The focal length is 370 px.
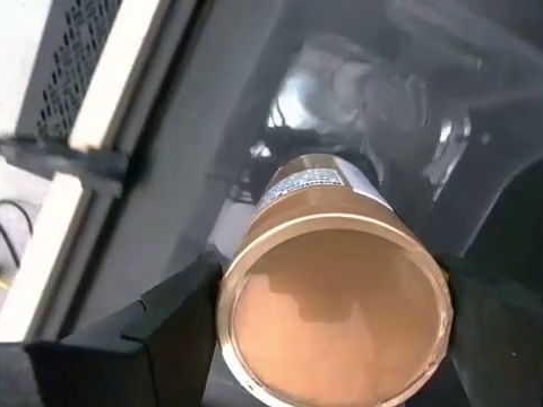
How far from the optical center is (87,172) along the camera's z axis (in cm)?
21.4

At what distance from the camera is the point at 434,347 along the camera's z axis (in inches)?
3.55

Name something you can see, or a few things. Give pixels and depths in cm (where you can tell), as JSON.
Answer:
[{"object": "brown-topped round jar", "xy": [335, 305], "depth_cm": 9.3}, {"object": "clear plastic tray", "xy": [468, 123]}]

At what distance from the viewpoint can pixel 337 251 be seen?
0.295 feet

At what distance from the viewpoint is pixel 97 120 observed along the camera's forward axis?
214 millimetres

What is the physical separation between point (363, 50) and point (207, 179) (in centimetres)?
13.3

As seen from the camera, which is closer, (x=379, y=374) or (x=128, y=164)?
(x=379, y=374)

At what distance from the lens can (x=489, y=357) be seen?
7.2 centimetres

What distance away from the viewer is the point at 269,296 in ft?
0.308

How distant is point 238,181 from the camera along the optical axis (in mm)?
251

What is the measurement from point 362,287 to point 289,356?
28 millimetres

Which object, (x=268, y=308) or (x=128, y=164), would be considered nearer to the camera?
(x=268, y=308)

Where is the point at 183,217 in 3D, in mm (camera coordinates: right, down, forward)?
(-60, 10, 255)

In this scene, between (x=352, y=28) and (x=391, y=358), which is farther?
(x=352, y=28)

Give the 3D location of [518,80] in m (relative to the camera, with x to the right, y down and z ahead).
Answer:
(0.162, -0.080, 0.230)

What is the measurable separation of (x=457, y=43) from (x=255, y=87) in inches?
5.26

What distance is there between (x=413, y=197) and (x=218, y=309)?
0.195 m

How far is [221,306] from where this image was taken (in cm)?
9.0
